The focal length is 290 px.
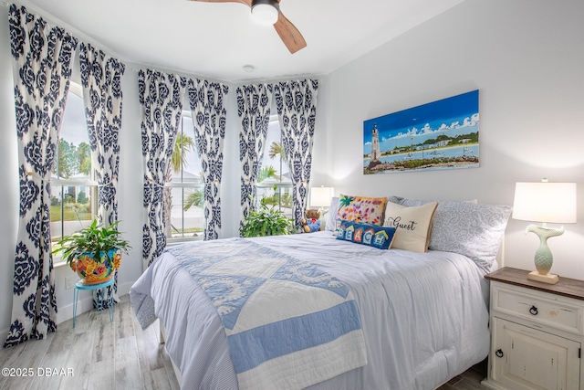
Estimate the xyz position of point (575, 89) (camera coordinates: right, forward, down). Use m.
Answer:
(1.83, 1.87, -0.68)

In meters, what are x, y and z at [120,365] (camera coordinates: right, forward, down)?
(-1.20, 2.05, 1.20)

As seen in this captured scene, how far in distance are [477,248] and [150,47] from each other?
12.2 ft

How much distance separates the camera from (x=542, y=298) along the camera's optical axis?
164 centimetres

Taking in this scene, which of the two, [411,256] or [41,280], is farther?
[41,280]

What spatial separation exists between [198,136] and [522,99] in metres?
3.51

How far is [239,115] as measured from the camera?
4.20 m

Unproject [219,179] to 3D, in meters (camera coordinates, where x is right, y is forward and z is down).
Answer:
(-1.03, 4.11, -0.22)

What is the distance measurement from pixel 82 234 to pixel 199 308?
6.70 feet

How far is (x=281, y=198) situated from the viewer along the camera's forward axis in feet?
14.5

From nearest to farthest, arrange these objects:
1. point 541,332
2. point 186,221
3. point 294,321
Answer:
1. point 294,321
2. point 541,332
3. point 186,221

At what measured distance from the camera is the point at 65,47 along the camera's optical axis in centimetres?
271

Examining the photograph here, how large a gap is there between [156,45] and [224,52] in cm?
73

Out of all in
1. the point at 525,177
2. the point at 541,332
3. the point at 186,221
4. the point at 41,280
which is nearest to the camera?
the point at 541,332

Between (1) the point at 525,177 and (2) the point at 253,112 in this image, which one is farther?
(2) the point at 253,112

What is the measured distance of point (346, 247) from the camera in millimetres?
2268

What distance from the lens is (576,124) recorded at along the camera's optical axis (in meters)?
1.87

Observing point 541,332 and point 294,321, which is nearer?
point 294,321

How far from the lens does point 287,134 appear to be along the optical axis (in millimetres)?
4133

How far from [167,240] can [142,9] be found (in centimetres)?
272

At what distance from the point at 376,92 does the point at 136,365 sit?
11.1 feet

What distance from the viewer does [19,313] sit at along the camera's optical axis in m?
2.31

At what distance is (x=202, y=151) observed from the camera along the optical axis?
4012 mm
